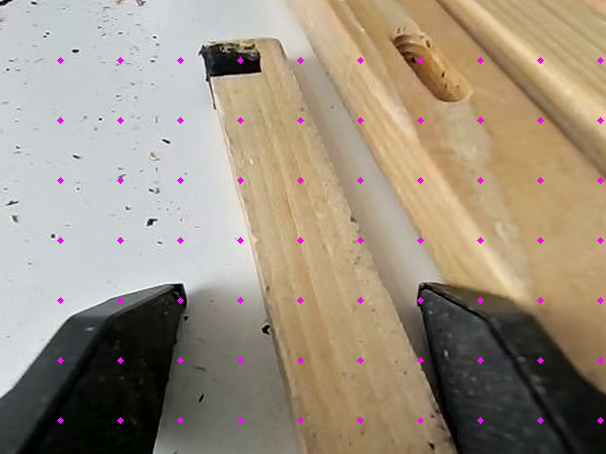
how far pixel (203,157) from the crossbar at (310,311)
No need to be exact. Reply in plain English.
6 cm or so.
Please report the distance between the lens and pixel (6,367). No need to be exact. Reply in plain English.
It's roughly 9 cm from the lens.
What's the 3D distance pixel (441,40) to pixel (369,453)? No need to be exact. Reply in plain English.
The distance is about 12 cm.
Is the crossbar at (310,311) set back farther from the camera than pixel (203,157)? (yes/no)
no
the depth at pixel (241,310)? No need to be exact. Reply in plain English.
9 cm or so.
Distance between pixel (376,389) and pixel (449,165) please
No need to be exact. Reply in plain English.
About 6 cm.
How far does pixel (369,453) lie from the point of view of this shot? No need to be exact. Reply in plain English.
About 7 cm.
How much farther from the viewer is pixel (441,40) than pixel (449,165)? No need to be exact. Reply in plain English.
About 3 cm.
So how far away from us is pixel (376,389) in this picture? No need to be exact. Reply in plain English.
Looks like 8 cm.
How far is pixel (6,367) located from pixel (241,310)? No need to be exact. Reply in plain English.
It's about 5 cm.
